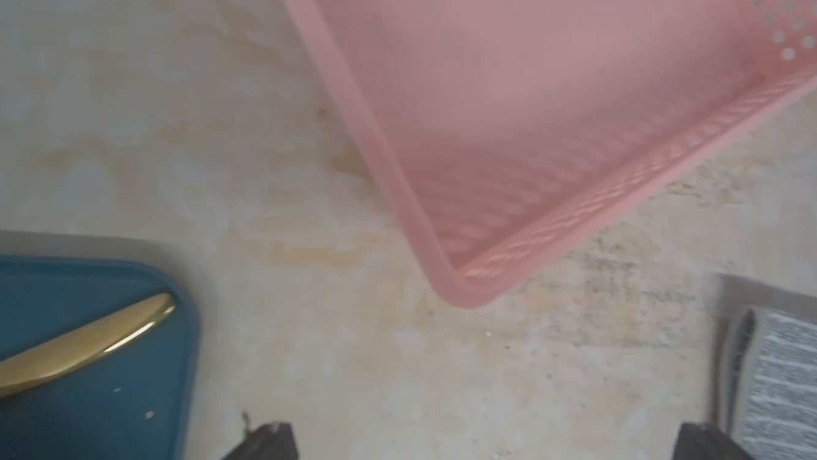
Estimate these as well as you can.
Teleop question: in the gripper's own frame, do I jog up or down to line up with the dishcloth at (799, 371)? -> down
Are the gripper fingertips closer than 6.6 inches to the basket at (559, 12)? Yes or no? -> no
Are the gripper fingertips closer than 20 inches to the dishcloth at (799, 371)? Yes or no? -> yes
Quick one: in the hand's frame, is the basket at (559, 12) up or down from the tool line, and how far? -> up 2.4 inches
